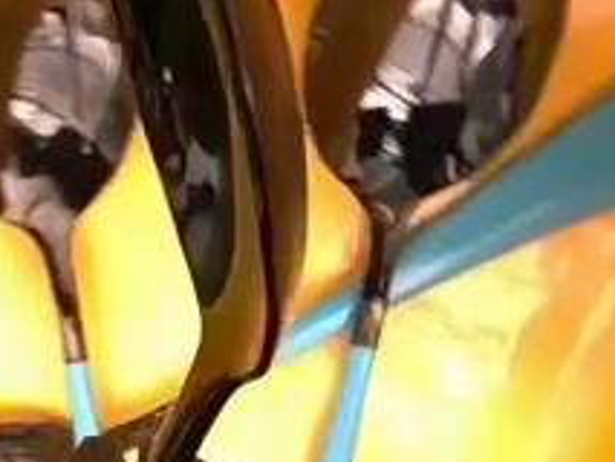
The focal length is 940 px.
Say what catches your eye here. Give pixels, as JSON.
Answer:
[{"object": "dark spoon", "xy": [186, 73]}]

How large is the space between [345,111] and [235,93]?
7.5cm

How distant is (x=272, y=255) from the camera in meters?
0.08

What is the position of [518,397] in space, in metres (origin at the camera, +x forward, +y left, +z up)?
(0.177, -0.035, -0.029)

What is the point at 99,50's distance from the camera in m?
0.14

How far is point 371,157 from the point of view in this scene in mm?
151

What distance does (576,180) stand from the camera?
0.16m

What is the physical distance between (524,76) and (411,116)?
0.02 m

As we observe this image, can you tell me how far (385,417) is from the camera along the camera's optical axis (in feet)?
0.58

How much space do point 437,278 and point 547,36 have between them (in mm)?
43

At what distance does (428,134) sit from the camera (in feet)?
0.49

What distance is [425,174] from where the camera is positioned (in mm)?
153

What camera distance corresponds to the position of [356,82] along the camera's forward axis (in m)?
0.15

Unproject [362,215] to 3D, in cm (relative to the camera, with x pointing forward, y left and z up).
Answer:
(16.4, -0.8, 0.2)
